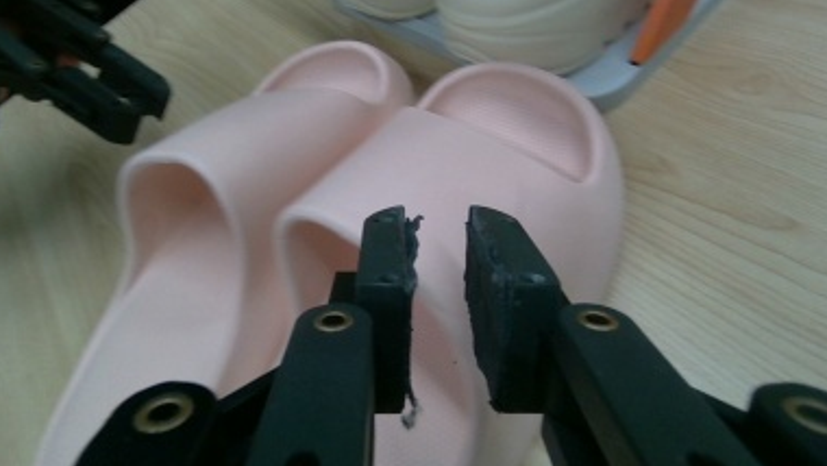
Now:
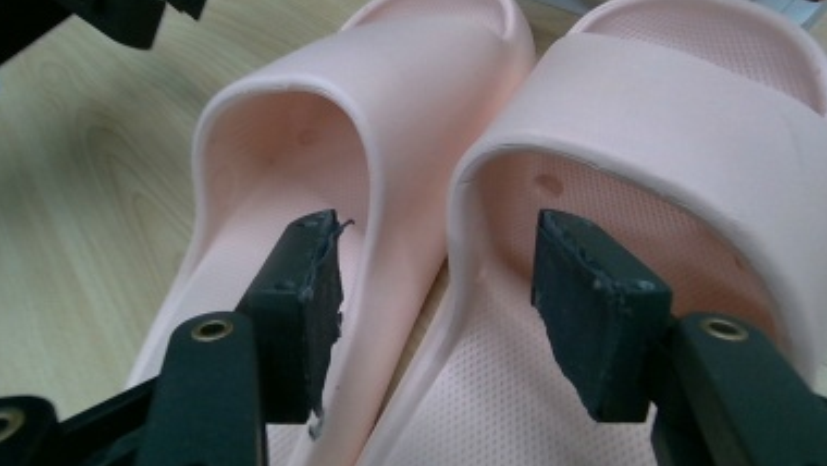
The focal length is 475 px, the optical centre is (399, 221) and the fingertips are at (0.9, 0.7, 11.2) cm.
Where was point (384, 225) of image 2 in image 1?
[249, 265]
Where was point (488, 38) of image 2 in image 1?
[355, 106]
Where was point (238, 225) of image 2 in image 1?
[166, 255]
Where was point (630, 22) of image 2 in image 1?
[467, 90]
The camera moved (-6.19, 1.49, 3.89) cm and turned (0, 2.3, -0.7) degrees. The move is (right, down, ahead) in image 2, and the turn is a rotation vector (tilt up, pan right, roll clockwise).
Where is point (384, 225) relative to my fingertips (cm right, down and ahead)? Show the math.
Same point in image 1: (249, 265)
Lens distortion: small
With the camera's turn undone = (249, 265) rotated by (0, -2.3, 0.7) degrees = (227, 264)
Parallax in x = 227 − 384 = -157 px
Pixels from centre = 227 − 399 = -172 px
Depth = (focal length × move right − pixels from centre × move ahead) / parallax = (475 × (-6.19) − (-172) × 3.89) / (-157) = (-2940.25 − (-669.08)) / (-157) = -2271.17 / (-157) = 14.5 cm
Right of the camera = (x − centre x) × depth / focal length = (384 − 399) × 14.5 / 475 = -0.5 cm
Down from the camera = (y − centre y) × depth / focal length = (225 − 221) × 14.5 / 475 = 0.1 cm
From the fingertips = (right, down, depth) − fingertips = (-0.5, 0.1, 14.5) − (0.9, 0.7, 11.2) = (-1.4, -0.6, 3.3) cm
Is that point where the fingertips would close? no
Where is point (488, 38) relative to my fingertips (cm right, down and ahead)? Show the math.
Same point in image 1: (355, 106)
Lens distortion: small
With the camera's turn undone = (355, 106) rotated by (0, -2.3, 0.7) degrees = (337, 105)
Parallax in x = 337 − 488 = -151 px
Pixels from centre = 337 − 399 = -62 px
Depth = (focal length × move right − pixels from centre × move ahead) / parallax = (475 × (-6.19) − (-62) × 3.89) / (-151) = (-2940.25 − (-241.18)) / (-151) = -2699.07 / (-151) = 17.9 cm
Right of the camera = (x − centre x) × depth / focal length = (488 − 399) × 17.9 / 475 = 3.4 cm
Down from the camera = (y − centre y) × depth / focal length = (38 − 221) × 17.9 / 475 = -6.9 cm
From the fingertips = (right, down, depth) − fingertips = (3.4, -6.9, 17.9) − (0.9, 0.7, 11.2) = (2.5, -7.6, 6.7) cm
Is that point where the fingertips would close? no
